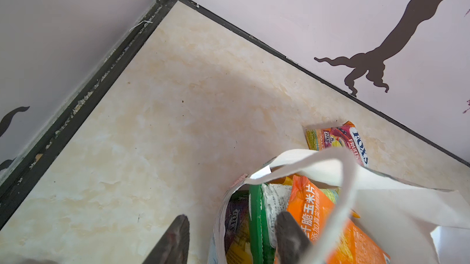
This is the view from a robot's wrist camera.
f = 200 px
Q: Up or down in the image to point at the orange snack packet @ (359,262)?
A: down
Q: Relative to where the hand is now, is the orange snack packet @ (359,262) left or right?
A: right
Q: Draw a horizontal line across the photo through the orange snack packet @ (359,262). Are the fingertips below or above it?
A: above
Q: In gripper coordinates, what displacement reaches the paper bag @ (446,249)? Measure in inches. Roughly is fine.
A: right: 8 inches, then down: 4 inches, then forward: 2 inches
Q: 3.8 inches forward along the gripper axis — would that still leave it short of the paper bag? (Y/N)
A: N
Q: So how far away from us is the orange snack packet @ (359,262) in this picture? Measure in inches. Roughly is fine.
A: 7 inches
